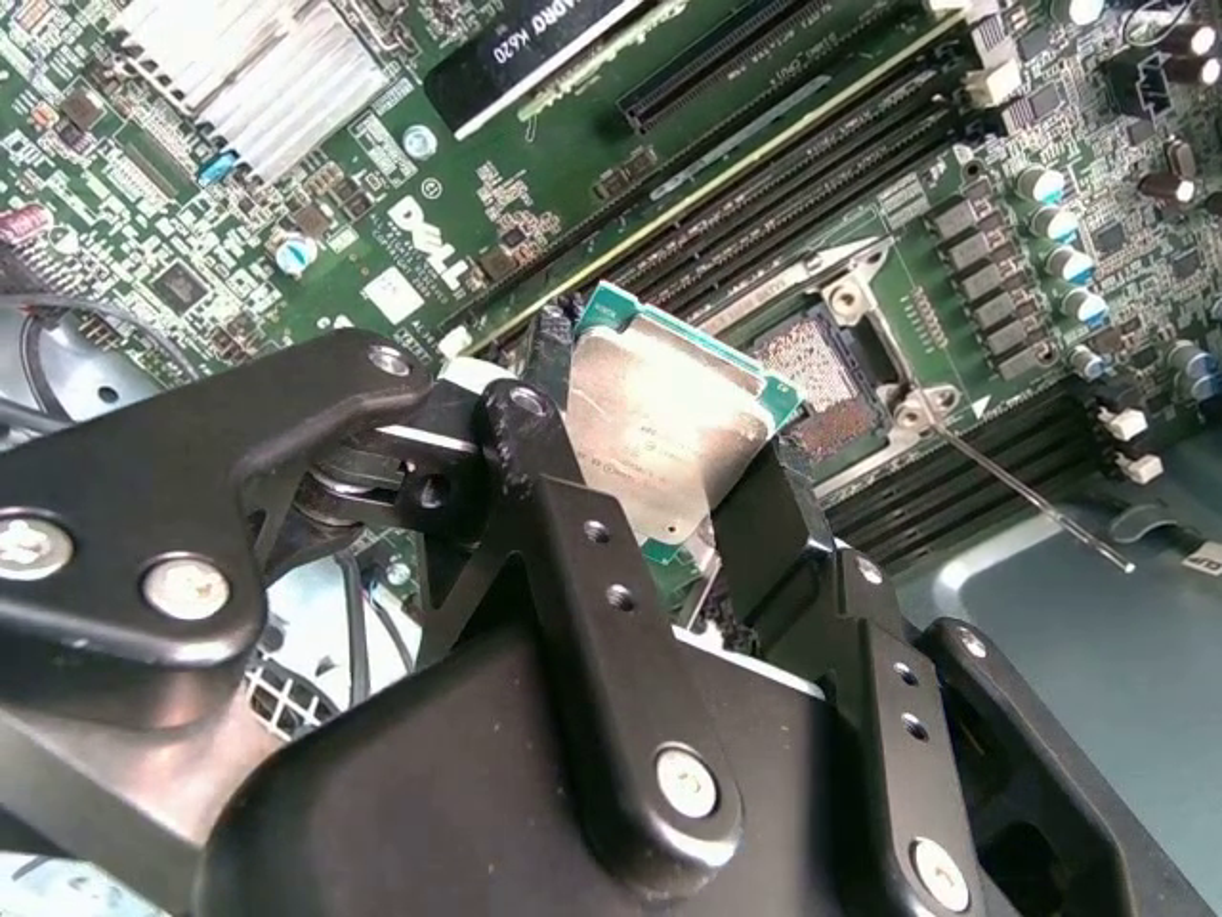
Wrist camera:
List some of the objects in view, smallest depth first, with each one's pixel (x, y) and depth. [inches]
- silver metal heatsink: [273, 79], 6.8 in
- green motherboard: [991, 209], 8.0 in

